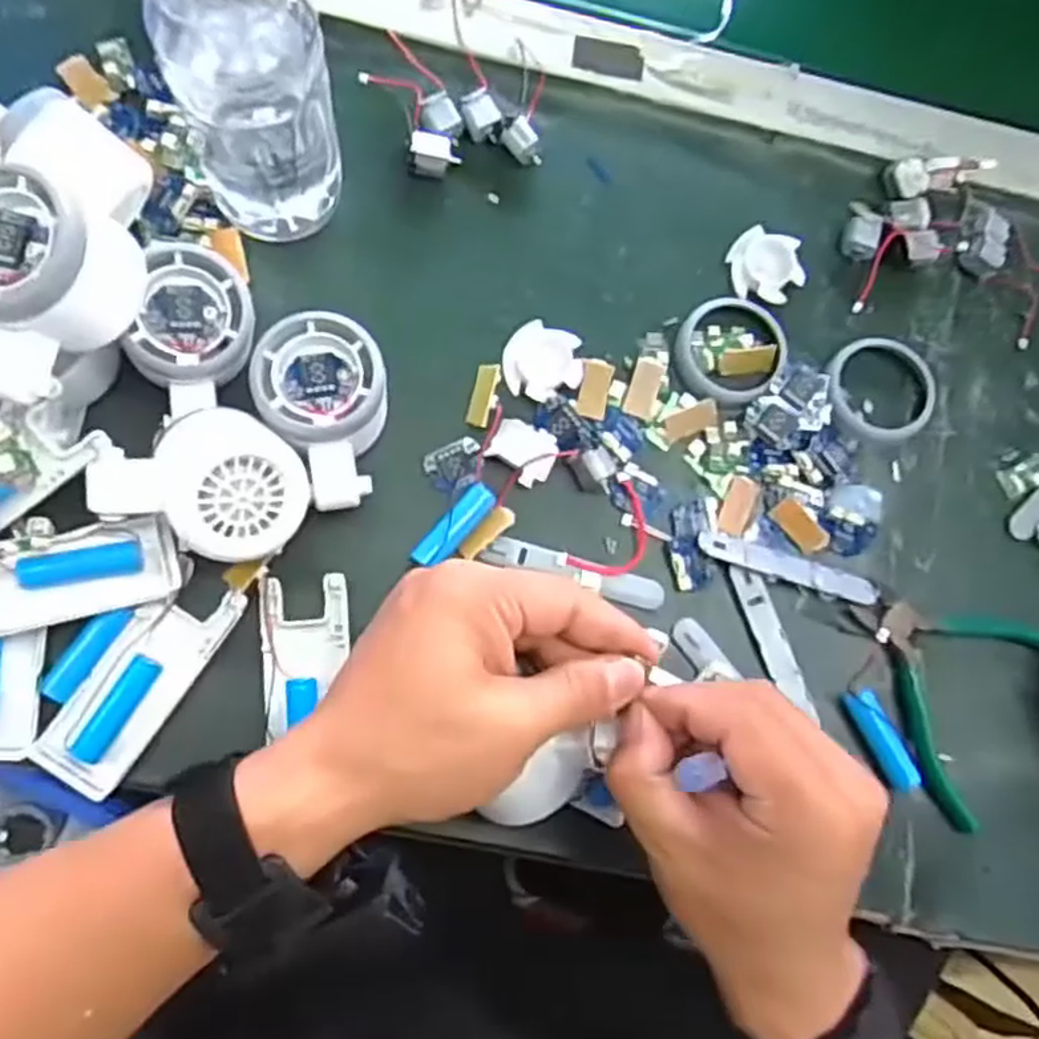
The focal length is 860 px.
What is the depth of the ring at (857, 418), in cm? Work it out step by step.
Opposite edges: (828, 390), (936, 390)
Physical size ~ 5.8 cm
Size in pixels = 936 - 828 = 108 px
Depth = focal length * physical size / size in pixels = 860 * 5.8 / 108 = 46.2 cm
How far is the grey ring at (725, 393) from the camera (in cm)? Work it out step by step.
Opposite edges: (672, 352), (787, 352)
Physical size ~ 6.1 cm
Size in pixels = 787 - 672 = 115 px
Depth = focal length * physical size / size in pixels = 860 * 6.1 / 115 = 45.6 cm
